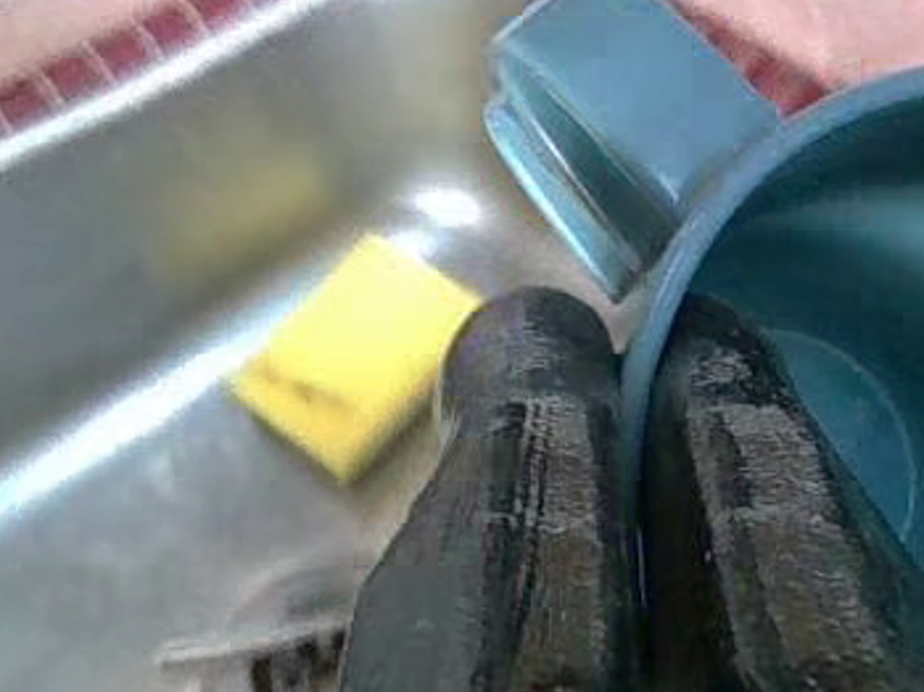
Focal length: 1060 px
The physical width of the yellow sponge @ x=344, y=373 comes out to 9.5 centimetres.
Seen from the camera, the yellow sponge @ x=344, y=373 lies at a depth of 43.8 centimetres.
